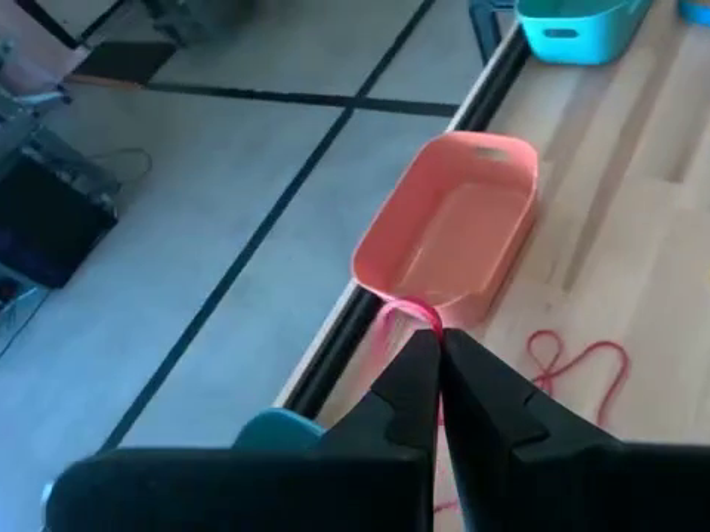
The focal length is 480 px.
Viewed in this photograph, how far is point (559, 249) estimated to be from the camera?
14.05 inches

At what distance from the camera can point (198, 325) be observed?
186.0 cm

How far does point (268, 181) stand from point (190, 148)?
0.781 metres

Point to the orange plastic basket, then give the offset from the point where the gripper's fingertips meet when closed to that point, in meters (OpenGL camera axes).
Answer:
(453, 229), offset (0.065, 0.051, -0.302)

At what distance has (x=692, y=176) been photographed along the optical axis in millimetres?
335

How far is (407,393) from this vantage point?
0.238ft

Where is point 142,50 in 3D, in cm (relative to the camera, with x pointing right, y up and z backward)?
(-166.6, 170.0, -393.5)

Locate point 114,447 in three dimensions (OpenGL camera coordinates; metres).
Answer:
(-0.832, -0.631, -1.731)

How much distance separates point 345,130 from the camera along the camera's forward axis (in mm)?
2096

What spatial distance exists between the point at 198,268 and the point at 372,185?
0.813 meters

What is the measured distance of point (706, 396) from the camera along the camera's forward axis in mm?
261

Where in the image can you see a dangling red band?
(417, 314)

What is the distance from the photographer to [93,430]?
5.969 ft

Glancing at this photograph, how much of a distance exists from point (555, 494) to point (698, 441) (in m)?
0.281

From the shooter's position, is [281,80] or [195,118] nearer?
[281,80]

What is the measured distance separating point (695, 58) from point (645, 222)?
0.177m

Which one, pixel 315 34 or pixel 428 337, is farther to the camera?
pixel 315 34

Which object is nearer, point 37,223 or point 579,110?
point 579,110

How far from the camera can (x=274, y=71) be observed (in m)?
2.727
